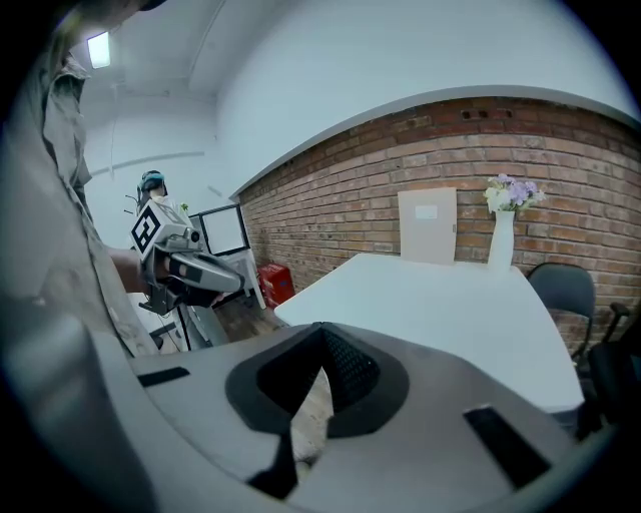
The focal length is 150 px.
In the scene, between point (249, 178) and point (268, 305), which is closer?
point (249, 178)

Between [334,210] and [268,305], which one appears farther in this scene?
[268,305]

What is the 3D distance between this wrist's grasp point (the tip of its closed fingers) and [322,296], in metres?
0.45

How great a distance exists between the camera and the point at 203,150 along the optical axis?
1.61 meters

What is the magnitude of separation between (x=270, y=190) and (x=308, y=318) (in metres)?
1.30

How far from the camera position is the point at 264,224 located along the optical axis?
1640 millimetres

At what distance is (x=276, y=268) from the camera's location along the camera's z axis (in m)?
1.57

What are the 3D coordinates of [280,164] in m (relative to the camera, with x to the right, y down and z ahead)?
(-0.347, -0.733, 1.159)

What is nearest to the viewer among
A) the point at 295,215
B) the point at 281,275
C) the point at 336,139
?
the point at 336,139

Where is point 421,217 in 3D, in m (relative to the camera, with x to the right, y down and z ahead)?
(0.425, -0.144, 0.575)

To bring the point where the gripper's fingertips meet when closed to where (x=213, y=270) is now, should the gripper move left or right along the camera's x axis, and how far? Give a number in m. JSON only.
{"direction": "left", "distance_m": 0.134}

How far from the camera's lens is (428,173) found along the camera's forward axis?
0.55m

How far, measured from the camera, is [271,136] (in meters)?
0.93

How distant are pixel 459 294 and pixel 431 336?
0.708 feet

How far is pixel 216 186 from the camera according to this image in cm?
181.5

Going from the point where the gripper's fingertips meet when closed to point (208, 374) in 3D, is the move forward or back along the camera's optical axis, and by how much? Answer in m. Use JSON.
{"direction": "back", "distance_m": 0.067}

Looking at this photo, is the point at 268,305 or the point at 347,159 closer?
the point at 347,159

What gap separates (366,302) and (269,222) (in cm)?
136.5

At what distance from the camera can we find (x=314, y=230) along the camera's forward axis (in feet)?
3.70

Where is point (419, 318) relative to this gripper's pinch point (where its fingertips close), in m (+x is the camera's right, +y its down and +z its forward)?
(0.262, 0.122, 0.234)

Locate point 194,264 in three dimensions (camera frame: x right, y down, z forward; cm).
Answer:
(-16.6, 1.6, 16.4)

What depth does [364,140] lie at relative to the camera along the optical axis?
68.1 centimetres

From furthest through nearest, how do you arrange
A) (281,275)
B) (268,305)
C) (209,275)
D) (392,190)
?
(268,305) → (281,275) → (392,190) → (209,275)

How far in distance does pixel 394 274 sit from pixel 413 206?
0.988 ft

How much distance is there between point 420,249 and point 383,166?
0.44 meters

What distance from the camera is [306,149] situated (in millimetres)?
942

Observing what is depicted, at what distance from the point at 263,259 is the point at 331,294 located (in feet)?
5.25
